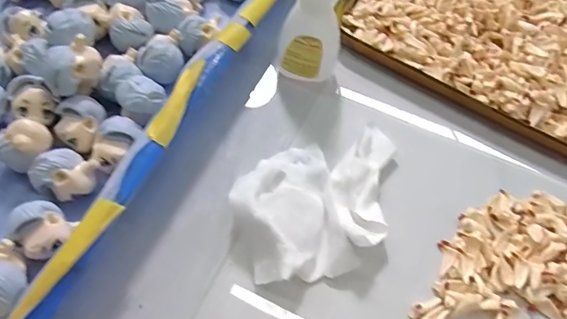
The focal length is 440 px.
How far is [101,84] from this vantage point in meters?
0.228

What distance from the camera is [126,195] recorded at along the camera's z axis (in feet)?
0.620

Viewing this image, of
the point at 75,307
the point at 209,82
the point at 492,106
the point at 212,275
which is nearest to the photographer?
the point at 75,307

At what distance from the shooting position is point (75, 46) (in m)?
0.212

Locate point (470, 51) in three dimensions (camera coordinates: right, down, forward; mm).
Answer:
(112, -65, 264)

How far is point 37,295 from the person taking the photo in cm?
16.6

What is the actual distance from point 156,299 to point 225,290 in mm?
30

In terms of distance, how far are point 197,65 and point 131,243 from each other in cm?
9.3

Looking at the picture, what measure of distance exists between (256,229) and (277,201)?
0.019 metres

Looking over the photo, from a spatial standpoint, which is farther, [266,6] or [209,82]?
[266,6]

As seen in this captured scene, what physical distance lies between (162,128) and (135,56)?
6.0cm

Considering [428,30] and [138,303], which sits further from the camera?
[428,30]

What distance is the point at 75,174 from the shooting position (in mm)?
202

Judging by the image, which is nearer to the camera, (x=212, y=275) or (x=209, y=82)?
(x=212, y=275)

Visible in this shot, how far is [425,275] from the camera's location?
0.704 ft

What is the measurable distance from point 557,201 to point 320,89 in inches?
5.51

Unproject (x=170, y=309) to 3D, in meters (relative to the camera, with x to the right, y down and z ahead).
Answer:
(-0.050, 0.067, 0.194)

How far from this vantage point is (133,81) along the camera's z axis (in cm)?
21.7

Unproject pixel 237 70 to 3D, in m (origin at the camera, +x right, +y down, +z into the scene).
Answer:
(-0.025, -0.049, 0.240)

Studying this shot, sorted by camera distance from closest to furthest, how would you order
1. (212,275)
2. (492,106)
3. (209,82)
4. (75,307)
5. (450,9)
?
(75,307) → (212,275) → (209,82) → (492,106) → (450,9)

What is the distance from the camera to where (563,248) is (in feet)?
0.682

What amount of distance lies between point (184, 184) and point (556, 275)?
0.587 feet

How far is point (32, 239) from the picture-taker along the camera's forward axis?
0.185m
